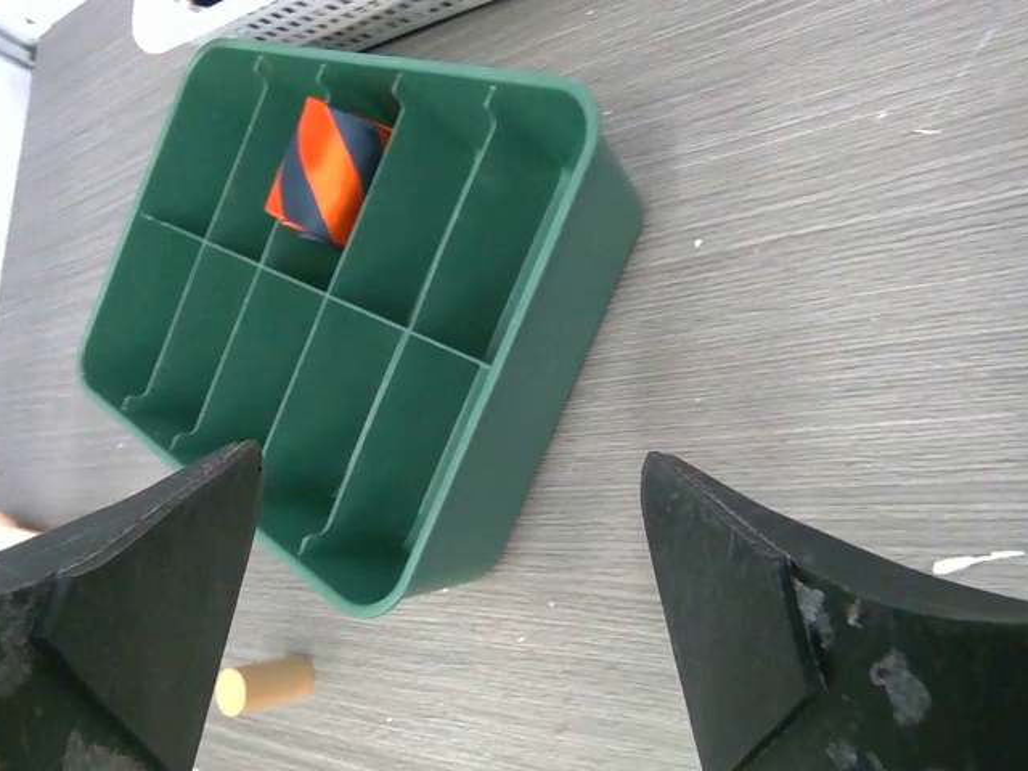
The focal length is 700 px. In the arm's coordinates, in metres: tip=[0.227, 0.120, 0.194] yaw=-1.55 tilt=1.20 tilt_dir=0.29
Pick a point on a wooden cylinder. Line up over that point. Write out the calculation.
Wooden cylinder: at (259, 686)
Spot straight below the gripper: (697, 511)
Error right in the image ≈ -0.226 m
Error up in the image ≈ -0.088 m
Image right, in the arm's axes = (cos(yaw), sin(yaw)) = (cos(-1.55), sin(-1.55)) = (0.021, -1.000)
Image up, in the arm's axes = (-sin(yaw), cos(yaw)) = (1.000, 0.021)
Move = error right · image right + error up · image up = -0.226 · (0.021, -1.000) + (-0.088) · (1.000, 0.021) = (-0.093, 0.224) m
New position = tip + move = (0.227, 0.120) + (-0.093, 0.224) = (0.134, 0.344) m
Length of the move = √((-0.093)² + 0.224²) = 0.243 m
Already lined up (within 0.02 m)? 0.243 ≥ 0.02, so no
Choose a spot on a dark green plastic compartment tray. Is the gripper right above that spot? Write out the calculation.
Dark green plastic compartment tray: at (363, 317)
Spot straight below the gripper: (697, 511)
Error right in the image ≈ -0.153 m
Error up in the image ≈ 0.104 m
Image right, in the arm's axes = (cos(yaw), sin(yaw)) = (cos(-1.55), sin(-1.55)) = (0.021, -1.000)
Image up, in the arm's axes = (-sin(yaw), cos(yaw)) = (1.000, 0.021)
Move = error right · image right + error up · image up = -0.153 · (0.021, -1.000) + 0.104 · (1.000, 0.021) = (0.101, 0.155) m
New position = tip + move = (0.227, 0.120) + (0.101, 0.155) = (0.328, 0.275) m
Length of the move = √(0.101² + 0.155²) = 0.185 m
Lined up (within 0.02 m)? 0.185 ≥ 0.02, so no
